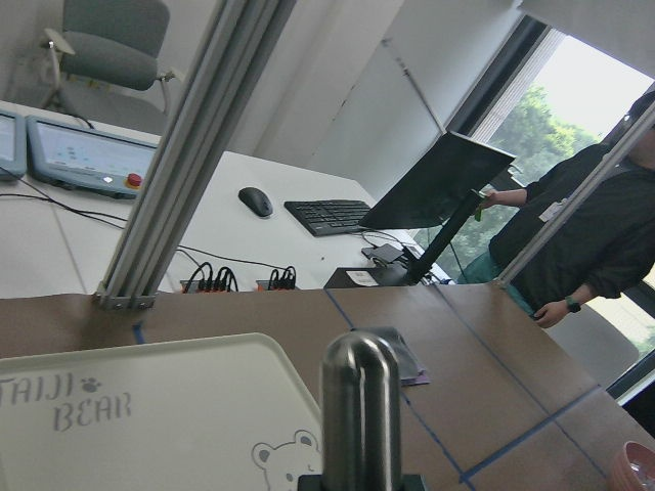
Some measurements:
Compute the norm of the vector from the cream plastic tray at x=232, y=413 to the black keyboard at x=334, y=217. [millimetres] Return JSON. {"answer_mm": 849}
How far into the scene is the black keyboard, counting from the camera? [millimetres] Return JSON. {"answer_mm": 1321}
